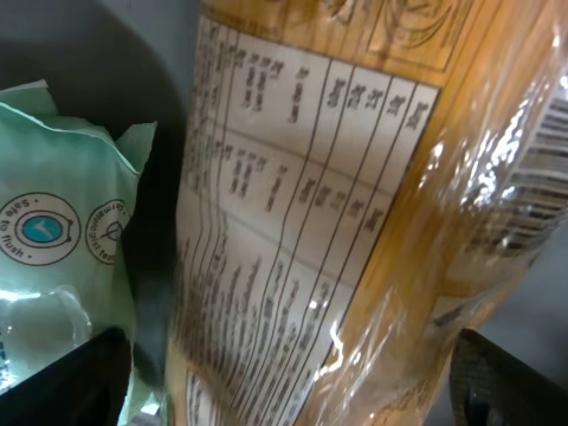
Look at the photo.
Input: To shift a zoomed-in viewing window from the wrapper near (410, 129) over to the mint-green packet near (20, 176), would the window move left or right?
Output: left
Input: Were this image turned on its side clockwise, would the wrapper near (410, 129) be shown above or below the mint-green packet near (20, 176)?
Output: below
